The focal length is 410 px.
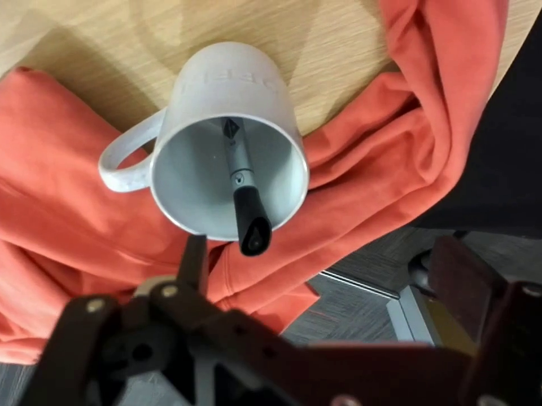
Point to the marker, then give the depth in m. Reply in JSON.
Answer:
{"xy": [241, 179], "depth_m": 0.259}

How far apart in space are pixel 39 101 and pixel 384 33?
0.248 m

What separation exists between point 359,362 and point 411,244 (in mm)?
1548

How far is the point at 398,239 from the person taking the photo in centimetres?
153.1

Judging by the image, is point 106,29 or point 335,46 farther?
point 335,46

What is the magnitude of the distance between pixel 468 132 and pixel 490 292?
20.4 centimetres

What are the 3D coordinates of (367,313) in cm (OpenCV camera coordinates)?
(39.9, 45.9, 175.7)

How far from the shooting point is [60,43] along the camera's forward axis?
28.8cm

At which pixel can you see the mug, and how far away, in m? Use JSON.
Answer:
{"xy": [228, 84], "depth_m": 0.228}

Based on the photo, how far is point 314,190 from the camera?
0.356 meters

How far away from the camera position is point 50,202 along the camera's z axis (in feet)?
1.039

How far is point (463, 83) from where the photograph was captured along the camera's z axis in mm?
283

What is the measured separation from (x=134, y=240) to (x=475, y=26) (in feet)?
0.917

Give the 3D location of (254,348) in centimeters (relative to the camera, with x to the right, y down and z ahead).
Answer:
(-0.3, 3.0, 8.6)

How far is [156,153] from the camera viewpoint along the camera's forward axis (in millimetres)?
212

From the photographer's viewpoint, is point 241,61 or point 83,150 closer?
point 241,61

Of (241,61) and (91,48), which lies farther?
(91,48)

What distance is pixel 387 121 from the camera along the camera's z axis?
340 mm

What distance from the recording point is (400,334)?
5.474 ft
